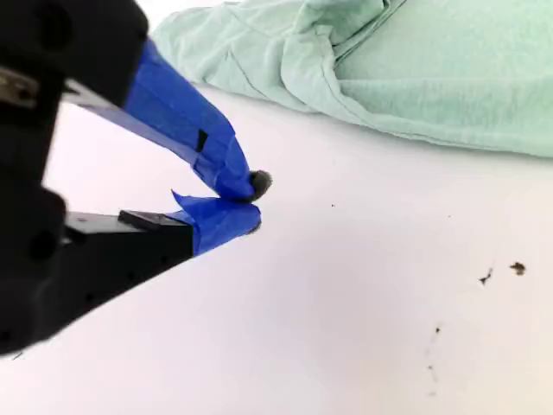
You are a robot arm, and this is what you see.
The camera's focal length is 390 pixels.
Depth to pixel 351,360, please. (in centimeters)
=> 15.1 centimeters.
